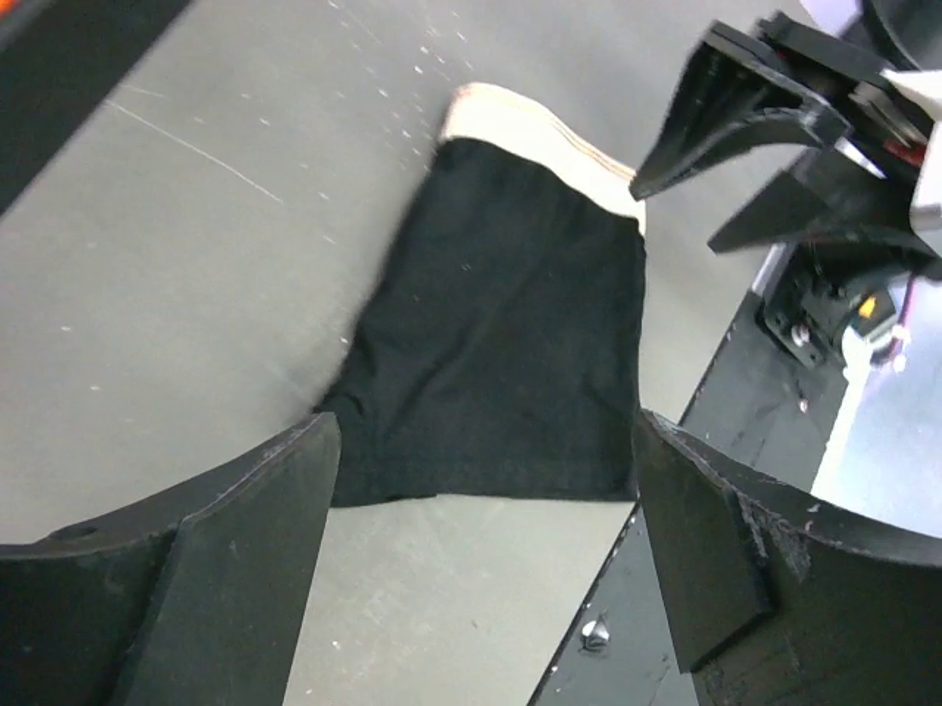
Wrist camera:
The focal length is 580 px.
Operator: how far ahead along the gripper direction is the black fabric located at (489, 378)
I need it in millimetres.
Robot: about 113 mm
